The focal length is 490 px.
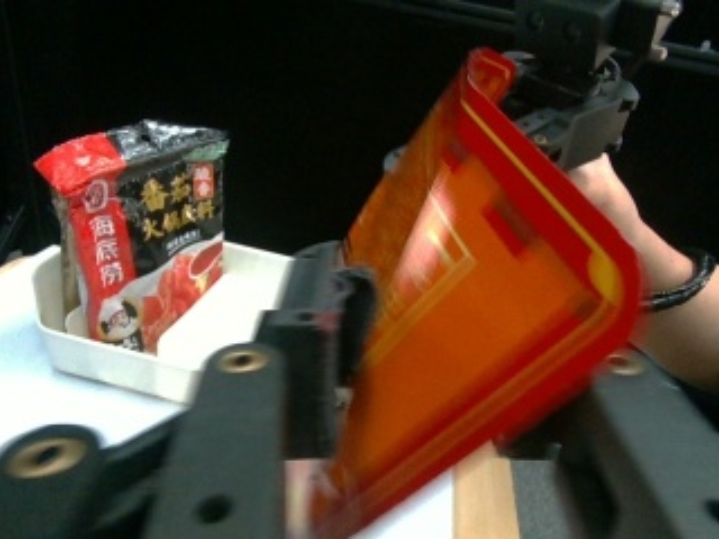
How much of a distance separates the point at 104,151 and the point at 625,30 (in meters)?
0.333

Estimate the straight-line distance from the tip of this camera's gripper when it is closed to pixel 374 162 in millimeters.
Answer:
1005

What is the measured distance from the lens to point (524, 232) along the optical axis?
82 mm

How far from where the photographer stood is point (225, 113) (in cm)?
111.9

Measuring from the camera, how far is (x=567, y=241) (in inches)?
2.89

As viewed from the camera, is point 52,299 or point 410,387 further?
point 52,299

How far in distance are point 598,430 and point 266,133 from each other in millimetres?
1128

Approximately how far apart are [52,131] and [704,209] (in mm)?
1578

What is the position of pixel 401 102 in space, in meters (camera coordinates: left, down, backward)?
(-0.087, -0.351, -1.022)

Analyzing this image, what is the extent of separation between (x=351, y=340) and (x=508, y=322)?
0.035 m

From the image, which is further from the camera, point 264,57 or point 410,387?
point 264,57

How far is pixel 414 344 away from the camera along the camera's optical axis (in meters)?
0.094

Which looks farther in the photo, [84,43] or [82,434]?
[84,43]

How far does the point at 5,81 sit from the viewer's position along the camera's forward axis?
119.3cm

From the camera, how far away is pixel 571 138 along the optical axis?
21.4cm

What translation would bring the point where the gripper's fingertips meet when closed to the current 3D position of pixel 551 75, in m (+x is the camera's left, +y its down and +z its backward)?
(-0.083, -0.100, -0.118)

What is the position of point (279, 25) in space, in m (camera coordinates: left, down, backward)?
(0.166, -0.509, -1.014)

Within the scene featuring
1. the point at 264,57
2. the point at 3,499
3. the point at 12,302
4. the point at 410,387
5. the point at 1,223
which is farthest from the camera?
the point at 1,223

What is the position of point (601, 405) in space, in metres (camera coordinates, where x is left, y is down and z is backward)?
(-0.033, 0.019, -0.066)

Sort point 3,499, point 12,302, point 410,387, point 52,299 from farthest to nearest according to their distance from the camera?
point 12,302, point 52,299, point 410,387, point 3,499

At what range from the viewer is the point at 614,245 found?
0.217ft

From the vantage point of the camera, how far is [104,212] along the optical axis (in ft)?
1.182

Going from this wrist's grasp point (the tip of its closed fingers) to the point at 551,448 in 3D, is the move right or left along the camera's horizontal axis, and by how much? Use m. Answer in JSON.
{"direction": "right", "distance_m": 0.022}

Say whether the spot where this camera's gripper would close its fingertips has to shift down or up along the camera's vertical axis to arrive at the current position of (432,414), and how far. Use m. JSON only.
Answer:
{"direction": "down", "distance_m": 0.019}

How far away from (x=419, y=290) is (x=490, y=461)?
15.64 inches

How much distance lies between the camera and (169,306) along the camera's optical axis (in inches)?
16.91

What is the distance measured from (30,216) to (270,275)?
1.240m
